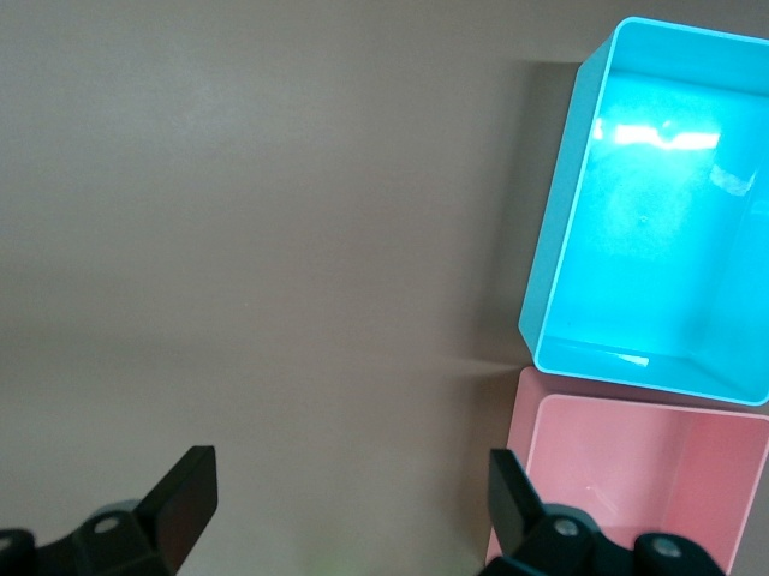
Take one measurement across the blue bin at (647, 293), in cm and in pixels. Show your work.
Physical size ≈ 32.3 cm
Edge pixels: (639, 386), (697, 29)
Size in pixels = √((697 − 639)² + (386 − 29)²) = 362 px
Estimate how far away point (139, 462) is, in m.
0.592
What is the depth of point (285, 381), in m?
0.566
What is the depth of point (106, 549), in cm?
9.8
